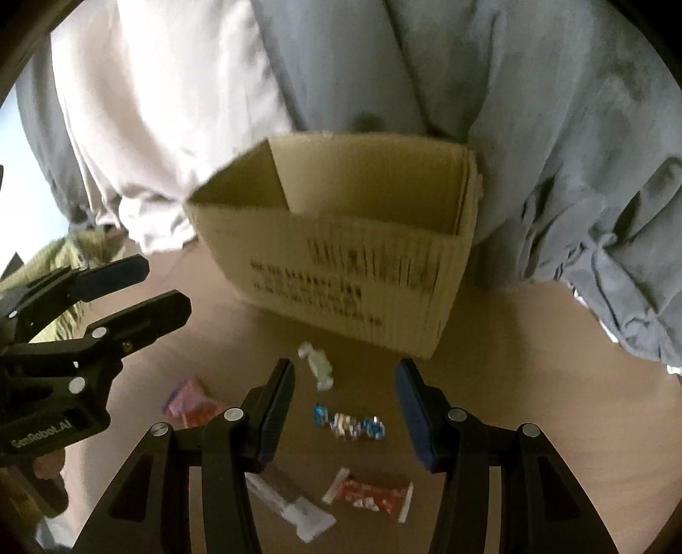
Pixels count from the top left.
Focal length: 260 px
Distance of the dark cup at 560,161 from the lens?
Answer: no dark cup in view
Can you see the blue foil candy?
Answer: yes
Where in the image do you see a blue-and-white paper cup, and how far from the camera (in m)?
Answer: blue-and-white paper cup not found
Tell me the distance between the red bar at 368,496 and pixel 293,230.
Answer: 0.198 m
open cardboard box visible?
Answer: yes
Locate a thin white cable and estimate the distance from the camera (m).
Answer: no thin white cable in this image
